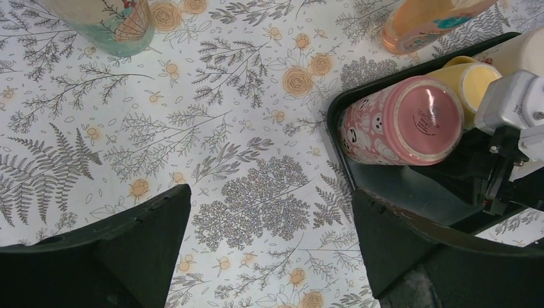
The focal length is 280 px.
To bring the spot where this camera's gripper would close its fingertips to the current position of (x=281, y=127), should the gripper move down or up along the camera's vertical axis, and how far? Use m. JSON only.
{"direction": "up", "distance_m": 0.057}

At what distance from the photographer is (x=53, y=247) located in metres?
0.065

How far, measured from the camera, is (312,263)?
35.2 cm

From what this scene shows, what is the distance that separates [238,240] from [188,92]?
0.624ft

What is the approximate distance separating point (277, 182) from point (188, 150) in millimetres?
116

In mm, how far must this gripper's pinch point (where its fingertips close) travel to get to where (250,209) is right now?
200

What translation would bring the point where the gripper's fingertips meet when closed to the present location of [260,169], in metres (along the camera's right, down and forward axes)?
(-0.014, -0.003, 0.197)

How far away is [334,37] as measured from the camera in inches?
14.62

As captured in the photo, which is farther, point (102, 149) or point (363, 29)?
point (363, 29)

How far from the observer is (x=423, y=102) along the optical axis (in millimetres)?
261

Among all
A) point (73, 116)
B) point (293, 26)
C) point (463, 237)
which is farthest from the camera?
point (293, 26)

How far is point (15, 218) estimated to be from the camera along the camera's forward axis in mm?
298

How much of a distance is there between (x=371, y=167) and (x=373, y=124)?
0.355 feet

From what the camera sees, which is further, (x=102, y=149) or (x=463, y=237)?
(x=102, y=149)

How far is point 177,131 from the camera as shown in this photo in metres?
0.331

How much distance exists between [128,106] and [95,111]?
3.6 centimetres

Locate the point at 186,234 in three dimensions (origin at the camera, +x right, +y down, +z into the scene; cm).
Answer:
(-10.4, 9.2, 32.8)

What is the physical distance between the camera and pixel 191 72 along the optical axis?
337 mm

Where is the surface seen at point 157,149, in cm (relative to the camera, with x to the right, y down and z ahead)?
(-13.7, -0.9, 32.6)

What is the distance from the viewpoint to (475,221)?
38.6cm

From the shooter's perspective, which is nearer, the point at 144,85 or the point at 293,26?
the point at 144,85

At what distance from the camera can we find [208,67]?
34.1 cm

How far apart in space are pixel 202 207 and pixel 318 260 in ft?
0.531

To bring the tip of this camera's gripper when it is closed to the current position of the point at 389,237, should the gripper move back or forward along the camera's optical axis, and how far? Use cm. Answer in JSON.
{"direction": "back", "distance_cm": 4.9}

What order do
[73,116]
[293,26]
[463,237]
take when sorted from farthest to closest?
[293,26]
[73,116]
[463,237]

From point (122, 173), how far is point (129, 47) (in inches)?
5.60

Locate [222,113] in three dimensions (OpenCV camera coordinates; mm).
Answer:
(-62, -54, 341)
